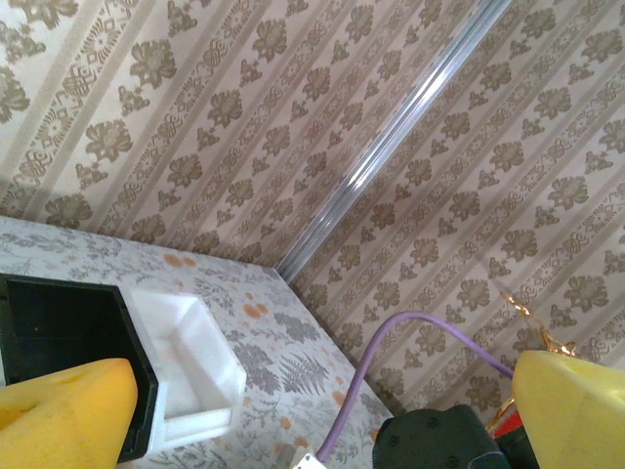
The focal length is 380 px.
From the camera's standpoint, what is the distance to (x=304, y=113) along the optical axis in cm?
77.3

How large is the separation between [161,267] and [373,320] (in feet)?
1.614

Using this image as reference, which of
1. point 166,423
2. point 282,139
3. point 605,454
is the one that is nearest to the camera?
point 605,454

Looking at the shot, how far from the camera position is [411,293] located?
86.2 centimetres

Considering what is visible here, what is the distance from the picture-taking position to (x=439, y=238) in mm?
847

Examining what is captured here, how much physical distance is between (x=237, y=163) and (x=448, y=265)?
49.4 centimetres

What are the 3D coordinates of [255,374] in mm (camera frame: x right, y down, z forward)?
(-96, 222, 604)

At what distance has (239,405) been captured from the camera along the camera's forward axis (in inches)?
17.83

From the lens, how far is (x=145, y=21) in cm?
50.7

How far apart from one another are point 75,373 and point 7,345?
29.6 cm

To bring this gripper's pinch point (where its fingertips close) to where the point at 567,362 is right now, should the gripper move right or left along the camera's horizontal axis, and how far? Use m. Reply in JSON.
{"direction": "right", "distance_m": 0.053}

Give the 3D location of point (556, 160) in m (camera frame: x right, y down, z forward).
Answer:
(0.466, -0.144, 0.731)

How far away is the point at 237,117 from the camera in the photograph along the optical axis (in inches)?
26.99

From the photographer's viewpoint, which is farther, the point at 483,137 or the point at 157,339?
the point at 483,137

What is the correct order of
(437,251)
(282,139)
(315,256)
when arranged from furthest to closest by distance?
(315,256) → (437,251) → (282,139)

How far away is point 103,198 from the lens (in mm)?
622

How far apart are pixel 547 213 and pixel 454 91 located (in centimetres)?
35.6

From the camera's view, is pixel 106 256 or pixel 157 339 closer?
pixel 157 339

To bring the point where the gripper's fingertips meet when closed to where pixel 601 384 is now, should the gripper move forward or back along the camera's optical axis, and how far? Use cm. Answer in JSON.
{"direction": "back", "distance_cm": 2.3}

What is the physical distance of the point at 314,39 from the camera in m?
0.681

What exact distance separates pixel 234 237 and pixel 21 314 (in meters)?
0.514

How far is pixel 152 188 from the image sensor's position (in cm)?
66.8

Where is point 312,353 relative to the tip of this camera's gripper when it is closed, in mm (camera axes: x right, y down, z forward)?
(-10, 207, 685)

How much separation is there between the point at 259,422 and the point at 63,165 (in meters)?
0.466

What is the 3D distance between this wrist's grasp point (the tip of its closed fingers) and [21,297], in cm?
40.0

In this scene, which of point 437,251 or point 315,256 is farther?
point 315,256

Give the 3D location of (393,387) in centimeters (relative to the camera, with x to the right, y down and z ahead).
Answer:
(17.2, 34.0, 84.5)
